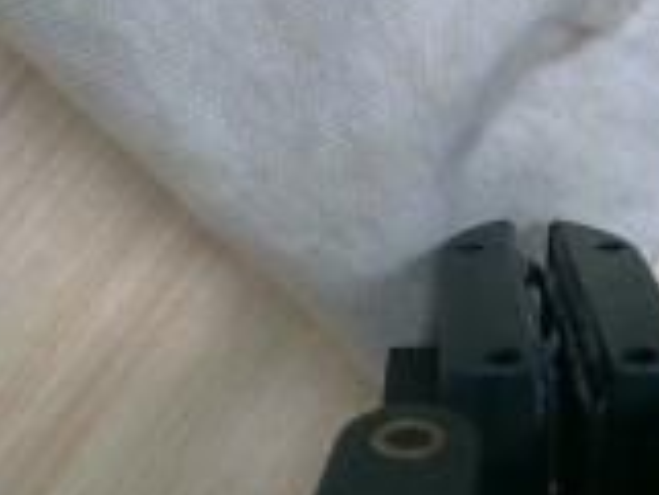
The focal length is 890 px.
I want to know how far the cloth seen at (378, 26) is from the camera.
0.094 metres.

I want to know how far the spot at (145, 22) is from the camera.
0.087 metres.

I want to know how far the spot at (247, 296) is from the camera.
0.110 metres.

